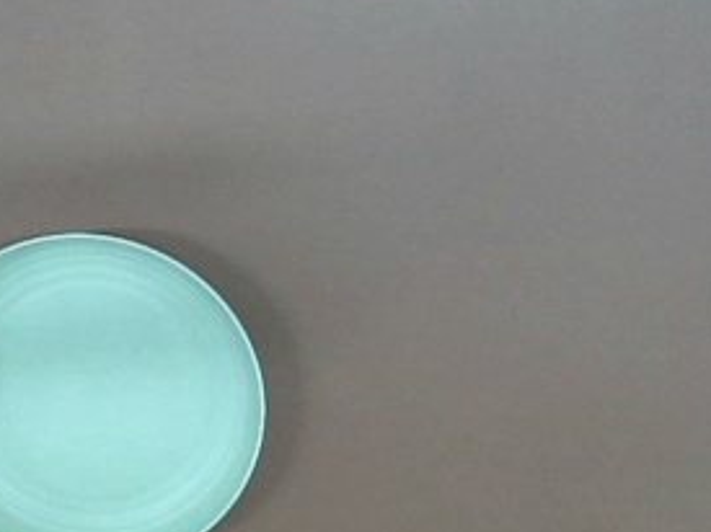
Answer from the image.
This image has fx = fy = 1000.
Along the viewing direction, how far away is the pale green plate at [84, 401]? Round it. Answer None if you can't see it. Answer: 63 cm
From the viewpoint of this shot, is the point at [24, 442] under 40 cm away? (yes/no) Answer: no
